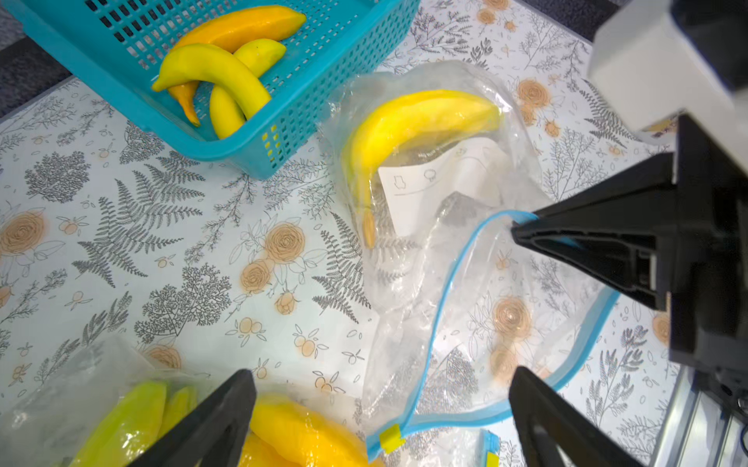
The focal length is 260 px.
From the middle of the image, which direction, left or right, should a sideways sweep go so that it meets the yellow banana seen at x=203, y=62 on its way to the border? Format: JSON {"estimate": "left"}
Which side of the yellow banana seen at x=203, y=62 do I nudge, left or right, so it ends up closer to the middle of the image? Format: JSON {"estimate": "left"}
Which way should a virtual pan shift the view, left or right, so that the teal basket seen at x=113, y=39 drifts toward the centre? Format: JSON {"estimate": "left"}
